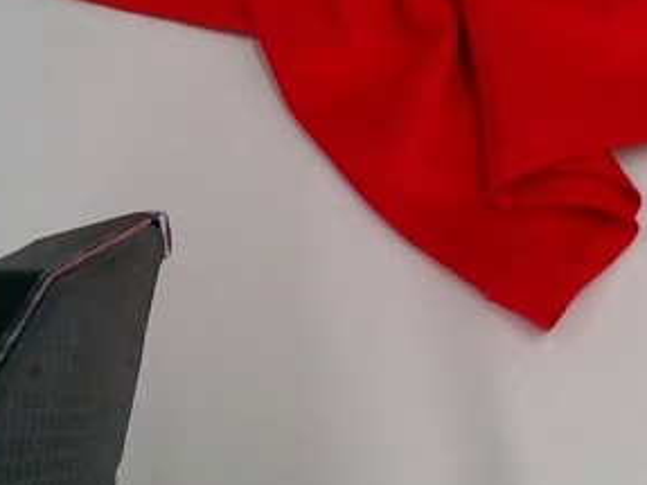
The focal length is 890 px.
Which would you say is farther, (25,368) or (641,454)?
(641,454)

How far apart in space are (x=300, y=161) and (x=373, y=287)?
52 mm

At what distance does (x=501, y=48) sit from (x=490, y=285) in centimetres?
7.8

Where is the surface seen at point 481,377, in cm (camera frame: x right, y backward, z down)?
(3.9, -21.9, 3.3)

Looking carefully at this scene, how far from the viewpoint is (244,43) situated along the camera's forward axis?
1.009ft

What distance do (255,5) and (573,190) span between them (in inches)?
5.18

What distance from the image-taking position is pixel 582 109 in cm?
24.9

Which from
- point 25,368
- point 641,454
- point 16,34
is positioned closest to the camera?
point 25,368

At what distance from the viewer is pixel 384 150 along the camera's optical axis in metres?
0.26

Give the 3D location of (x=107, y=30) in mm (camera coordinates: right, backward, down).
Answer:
(-77, -322, -76)

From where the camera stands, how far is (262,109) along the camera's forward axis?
0.29 metres

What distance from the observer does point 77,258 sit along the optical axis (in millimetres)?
83

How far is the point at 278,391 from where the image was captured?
0.23 meters

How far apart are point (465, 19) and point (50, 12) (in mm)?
157

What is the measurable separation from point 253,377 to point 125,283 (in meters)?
0.14

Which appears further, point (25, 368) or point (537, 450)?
point (537, 450)

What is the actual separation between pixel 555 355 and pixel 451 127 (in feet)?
0.26

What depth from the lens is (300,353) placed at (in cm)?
23.1

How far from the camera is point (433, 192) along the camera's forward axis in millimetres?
250

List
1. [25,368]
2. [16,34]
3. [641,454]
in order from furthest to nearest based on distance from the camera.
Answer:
1. [16,34]
2. [641,454]
3. [25,368]

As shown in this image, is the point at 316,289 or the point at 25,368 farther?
the point at 316,289

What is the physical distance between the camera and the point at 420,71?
0.892 feet

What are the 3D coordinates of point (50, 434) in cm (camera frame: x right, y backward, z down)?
(-2.2, -7.6, 1.5)
